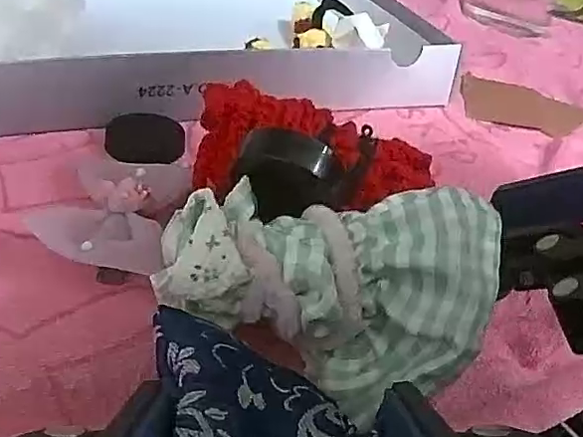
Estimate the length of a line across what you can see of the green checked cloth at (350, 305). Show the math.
True size ~ 8.7 cm
Edges: (156, 297), (492, 312)
Size in pixels = sqrt((492 - 156)**2 + (312 - 297)**2) = 336 px
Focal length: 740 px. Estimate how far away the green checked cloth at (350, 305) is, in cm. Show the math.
Depth = focal length * true size / size in pixels = 740 * 8.7 / 336 = 19.2 cm
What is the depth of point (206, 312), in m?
0.189
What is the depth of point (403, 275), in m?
0.189
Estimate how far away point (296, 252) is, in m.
0.194
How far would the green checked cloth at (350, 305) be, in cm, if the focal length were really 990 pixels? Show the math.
Depth = focal length * true size / size in pixels = 990 * 8.7 / 336 = 25.6 cm
